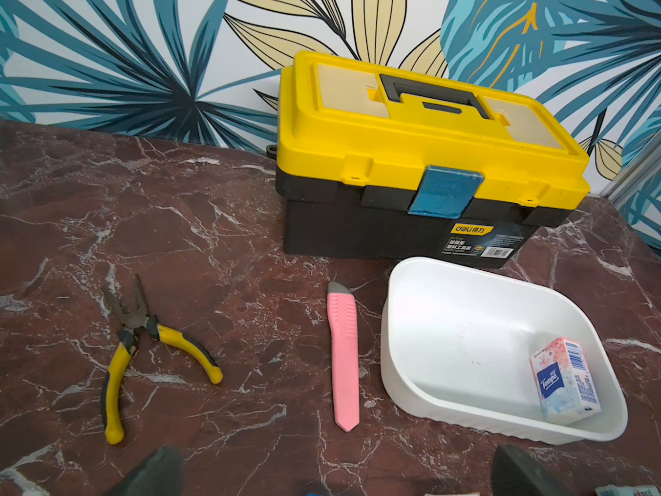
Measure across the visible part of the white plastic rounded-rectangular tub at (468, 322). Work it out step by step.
True span ≈ 25.4 cm
Edge pixels: (381, 328), (616, 378)
Span in pixels = sqrt((616 - 381)^2 + (378 - 328)^2) = 240 px
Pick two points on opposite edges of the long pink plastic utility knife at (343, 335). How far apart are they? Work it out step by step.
True span ≈ 15.2 cm
Edge pixels: (340, 284), (349, 430)
Span in pixels = sqrt((349 - 340)^2 + (430 - 284)^2) = 146 px
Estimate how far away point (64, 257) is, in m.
0.36
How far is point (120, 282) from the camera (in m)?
0.36
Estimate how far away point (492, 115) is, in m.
0.39
